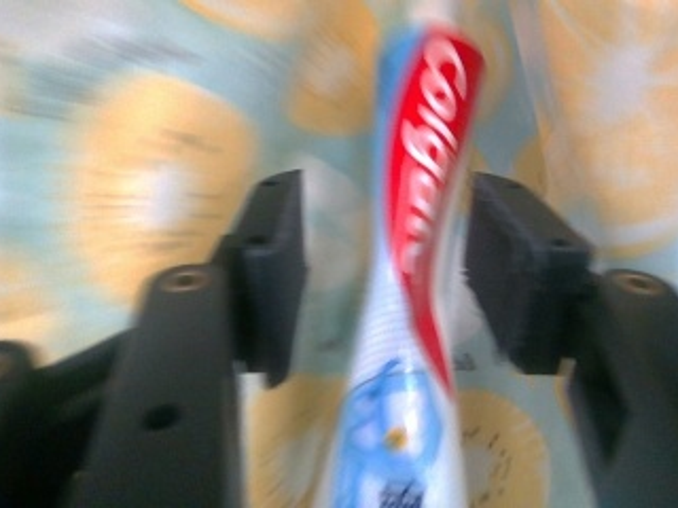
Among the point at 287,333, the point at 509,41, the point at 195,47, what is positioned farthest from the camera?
the point at 509,41

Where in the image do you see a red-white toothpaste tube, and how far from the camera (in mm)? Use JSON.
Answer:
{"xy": [416, 263], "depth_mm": 102}

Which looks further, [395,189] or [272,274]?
[395,189]

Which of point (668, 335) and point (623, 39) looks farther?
point (623, 39)

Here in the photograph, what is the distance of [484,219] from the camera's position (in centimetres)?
10.2

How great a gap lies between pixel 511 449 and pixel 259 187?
0.112 metres

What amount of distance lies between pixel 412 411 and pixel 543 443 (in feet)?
0.250

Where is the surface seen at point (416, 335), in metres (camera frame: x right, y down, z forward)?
(0.016, 0.017, 0.097)

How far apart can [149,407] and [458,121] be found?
0.091m

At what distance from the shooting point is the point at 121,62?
0.156 meters

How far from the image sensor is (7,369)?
6.4 centimetres

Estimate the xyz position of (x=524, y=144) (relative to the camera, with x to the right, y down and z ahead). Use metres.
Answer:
(0.074, -0.044, 0.181)

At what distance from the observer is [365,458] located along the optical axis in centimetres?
9.4

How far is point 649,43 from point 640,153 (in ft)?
0.179

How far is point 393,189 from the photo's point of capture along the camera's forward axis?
0.107 m

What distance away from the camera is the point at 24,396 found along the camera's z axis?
2.44 inches

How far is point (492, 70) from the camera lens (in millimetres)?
185

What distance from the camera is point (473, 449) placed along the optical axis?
14.2 cm
